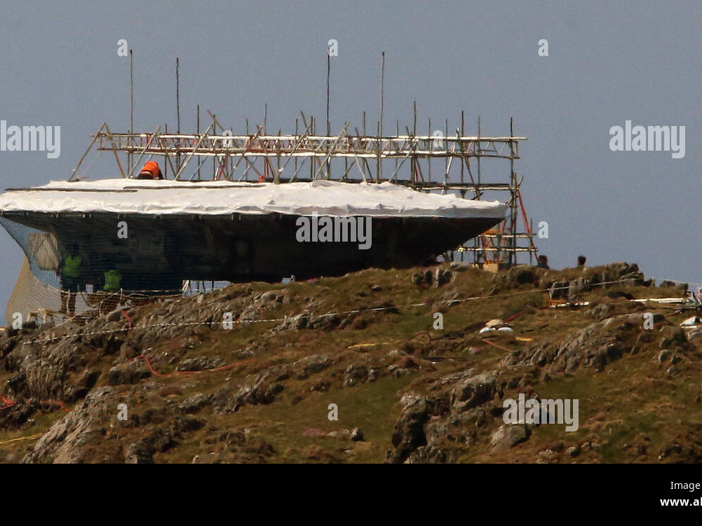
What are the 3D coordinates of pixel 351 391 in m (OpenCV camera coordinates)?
(0.02, 3.45, 42.47)

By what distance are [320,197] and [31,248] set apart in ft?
47.9

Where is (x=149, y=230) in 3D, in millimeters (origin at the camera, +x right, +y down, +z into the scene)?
(-8190, -1341, 64227)

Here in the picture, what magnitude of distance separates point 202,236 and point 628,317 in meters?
25.7

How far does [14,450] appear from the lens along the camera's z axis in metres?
47.2

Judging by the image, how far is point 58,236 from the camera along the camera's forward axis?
67618mm

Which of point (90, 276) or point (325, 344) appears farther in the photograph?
point (90, 276)

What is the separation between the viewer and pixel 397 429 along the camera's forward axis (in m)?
38.0

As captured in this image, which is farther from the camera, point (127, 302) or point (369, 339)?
point (127, 302)

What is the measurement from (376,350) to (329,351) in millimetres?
1453

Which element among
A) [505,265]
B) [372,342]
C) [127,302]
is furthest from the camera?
[505,265]

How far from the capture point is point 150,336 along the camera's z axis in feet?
177

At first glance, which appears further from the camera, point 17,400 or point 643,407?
point 17,400

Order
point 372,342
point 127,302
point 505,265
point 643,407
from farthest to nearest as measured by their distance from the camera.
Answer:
1. point 505,265
2. point 127,302
3. point 372,342
4. point 643,407

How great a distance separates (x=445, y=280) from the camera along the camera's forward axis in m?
53.2

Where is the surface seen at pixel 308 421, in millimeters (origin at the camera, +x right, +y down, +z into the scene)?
(-1111, 4115, 41022)

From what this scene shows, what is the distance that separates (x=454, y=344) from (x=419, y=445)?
352 inches

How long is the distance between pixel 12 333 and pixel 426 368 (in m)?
23.1

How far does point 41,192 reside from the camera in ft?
221

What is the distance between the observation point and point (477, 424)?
1474 inches

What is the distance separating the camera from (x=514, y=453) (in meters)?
35.6

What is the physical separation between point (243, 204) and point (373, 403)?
22811 millimetres
